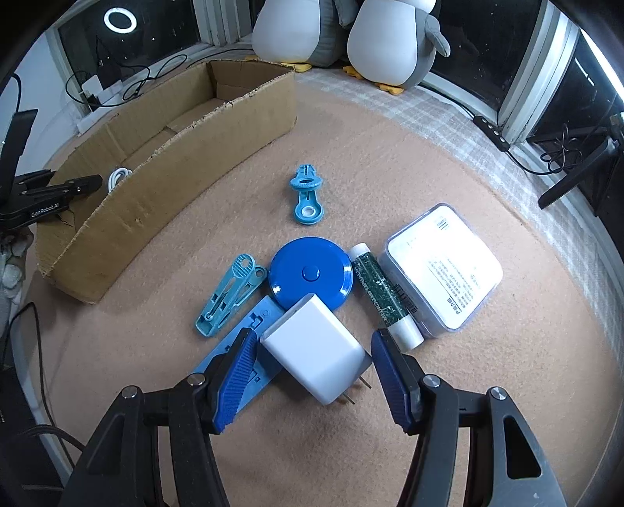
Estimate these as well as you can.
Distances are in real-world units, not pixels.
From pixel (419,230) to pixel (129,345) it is 0.21 meters.
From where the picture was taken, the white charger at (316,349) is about 0.11 meters away.
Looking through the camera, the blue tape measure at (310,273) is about 0.14 meters away.
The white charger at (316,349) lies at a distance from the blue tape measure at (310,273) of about 0.05 meters.
